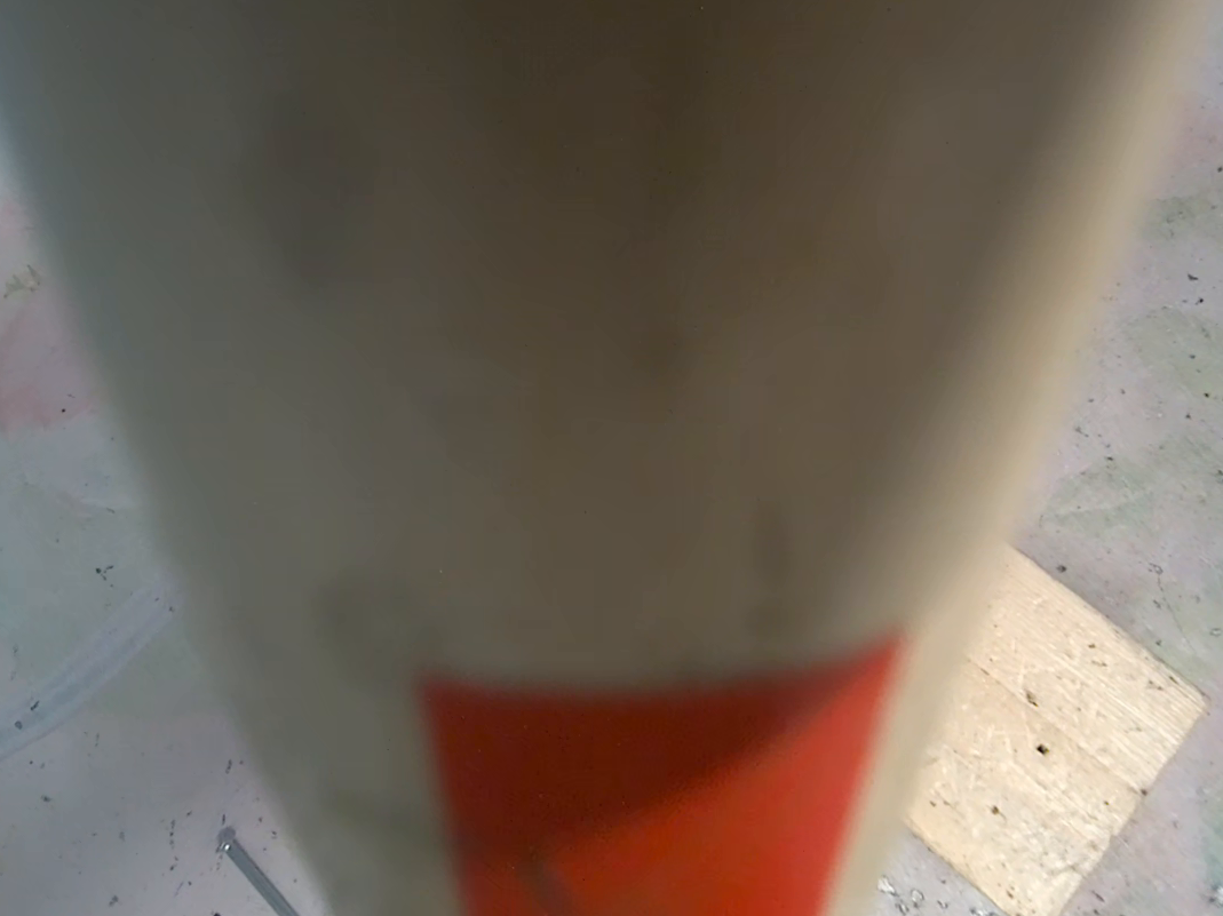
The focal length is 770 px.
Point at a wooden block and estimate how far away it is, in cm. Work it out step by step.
Position in the image: (1069, 721)
Edge pixels: (943, 858), (1110, 623)
Apparent span = √((1110 − 943)² + (858 − 623)²) = 288 px
Actual span ≈ 7.5 cm
Distance from the camera = focal length × actual span / apparent span = 770 × 7.5 / 288 = 20.1 cm
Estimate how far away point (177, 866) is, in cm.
27.5
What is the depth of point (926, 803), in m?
0.211
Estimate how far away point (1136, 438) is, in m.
0.257
